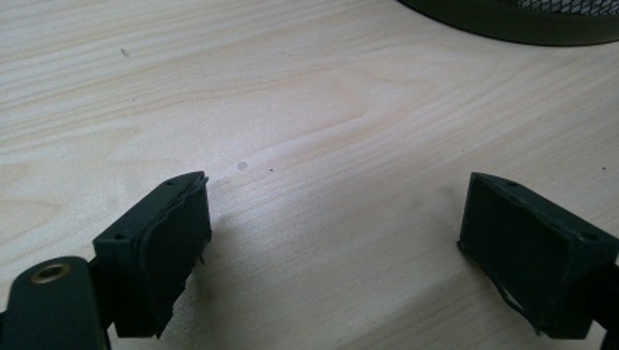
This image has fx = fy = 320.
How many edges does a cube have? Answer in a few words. Twelve edges
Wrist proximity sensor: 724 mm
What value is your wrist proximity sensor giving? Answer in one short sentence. My wrist proximity sensor reads 724 mm.
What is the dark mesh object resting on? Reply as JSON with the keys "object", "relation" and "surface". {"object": "dark mesh object", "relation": "on", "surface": "pale wood-grain tabletop"}
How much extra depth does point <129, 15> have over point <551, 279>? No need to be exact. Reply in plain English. It's 4 inches deeper.
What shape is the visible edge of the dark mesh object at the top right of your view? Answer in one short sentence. Its visible edge is curved, as if it were part of a round outline.
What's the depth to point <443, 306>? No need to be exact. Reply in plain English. 4 inches, roughly.
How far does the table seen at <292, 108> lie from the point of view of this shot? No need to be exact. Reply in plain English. 5 inches, roughly.
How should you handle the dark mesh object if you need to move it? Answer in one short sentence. Grip it gently by its solid rim so that you don't bend the mesh.
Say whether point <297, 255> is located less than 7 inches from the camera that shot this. Yes
